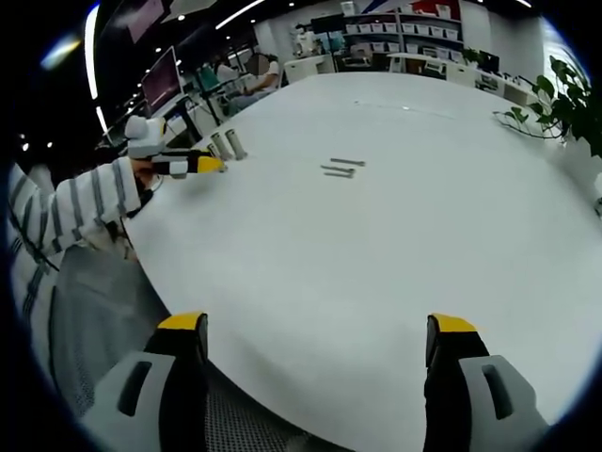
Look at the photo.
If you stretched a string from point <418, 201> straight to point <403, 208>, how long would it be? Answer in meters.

Around 0.023m

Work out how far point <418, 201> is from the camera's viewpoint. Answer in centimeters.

Around 20.7cm

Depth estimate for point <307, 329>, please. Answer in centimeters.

Around 15.3cm

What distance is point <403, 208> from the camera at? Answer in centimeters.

Around 20.5cm

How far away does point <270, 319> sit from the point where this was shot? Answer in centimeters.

Around 16.4cm

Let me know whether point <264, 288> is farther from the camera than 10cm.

Yes

